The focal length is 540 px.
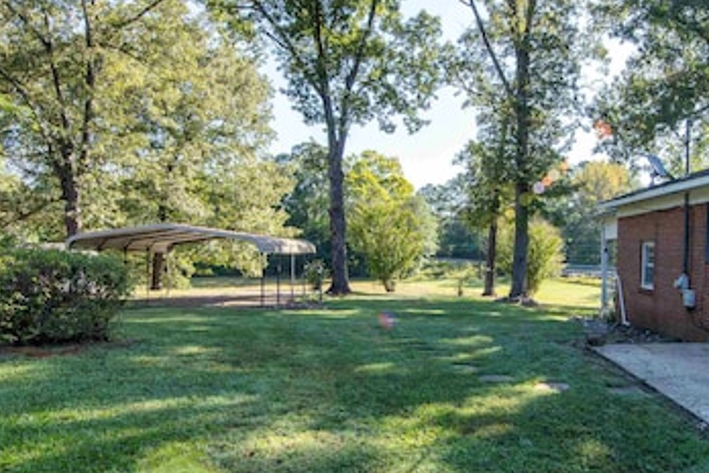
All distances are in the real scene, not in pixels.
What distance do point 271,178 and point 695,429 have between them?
976 inches

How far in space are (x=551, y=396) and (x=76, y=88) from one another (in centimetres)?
2075

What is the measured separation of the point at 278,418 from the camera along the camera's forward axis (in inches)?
181

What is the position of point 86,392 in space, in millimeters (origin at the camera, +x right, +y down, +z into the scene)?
(-2440, 1487, 5598)

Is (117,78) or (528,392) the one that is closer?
(528,392)

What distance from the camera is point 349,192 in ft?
103

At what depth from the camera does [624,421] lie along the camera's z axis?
405 centimetres

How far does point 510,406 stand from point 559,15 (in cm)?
1734

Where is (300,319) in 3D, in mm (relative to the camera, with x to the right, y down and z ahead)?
(-1044, 1815, 12089)

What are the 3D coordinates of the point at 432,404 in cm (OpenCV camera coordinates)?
(75, 154, 483)

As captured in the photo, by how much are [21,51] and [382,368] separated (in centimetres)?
1953

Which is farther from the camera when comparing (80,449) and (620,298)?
(620,298)

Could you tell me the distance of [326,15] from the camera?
20.1m

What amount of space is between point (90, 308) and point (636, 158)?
16.4 metres

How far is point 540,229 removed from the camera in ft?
73.7

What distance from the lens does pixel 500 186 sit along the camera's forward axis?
18980mm

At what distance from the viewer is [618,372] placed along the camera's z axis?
5880mm

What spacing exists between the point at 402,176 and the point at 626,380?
25.7 metres

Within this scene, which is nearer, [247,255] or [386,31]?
[386,31]

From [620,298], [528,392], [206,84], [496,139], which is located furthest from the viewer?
[206,84]

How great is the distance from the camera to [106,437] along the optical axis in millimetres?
4304

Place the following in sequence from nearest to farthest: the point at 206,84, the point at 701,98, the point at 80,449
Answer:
the point at 80,449 → the point at 701,98 → the point at 206,84

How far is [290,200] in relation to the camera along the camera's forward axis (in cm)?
5069
